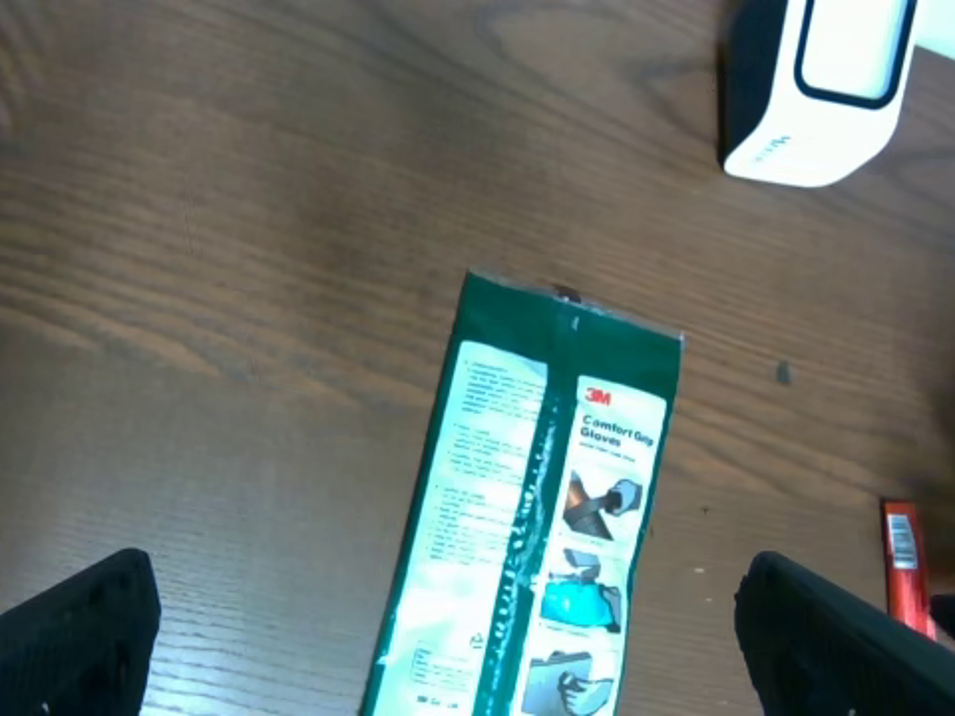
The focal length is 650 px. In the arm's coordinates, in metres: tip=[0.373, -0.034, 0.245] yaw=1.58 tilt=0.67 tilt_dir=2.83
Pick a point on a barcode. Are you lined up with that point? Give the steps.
Barcode: pixel (900, 526)
Spot straight below the gripper: (320, 501)
Gap right in the picture ≈ 0.366 m
Gap up in the picture ≈ -0.015 m
Picture right, in the arm's axes = (cos(yaw), sin(yaw)) = (cos(1.58), sin(1.58)) = (-0.009, 1.000)
Picture up, in the arm's axes = (-sin(yaw), cos(yaw)) = (-1.000, -0.009)
Move = gap right × picture right + gap up × picture up = 0.366 × (-0.009, 1.000) + (-0.015) × (-1.000, -0.009) = (0.012, 0.366) m
Target = tip + move = (0.373, -0.034) + (0.012, 0.366) = (0.385, 0.332) m
Length of the move = √(0.012² + 0.366²) = 0.366 m
Lined up (within 0.02 m)? 0.366 ≥ 0.02, so no
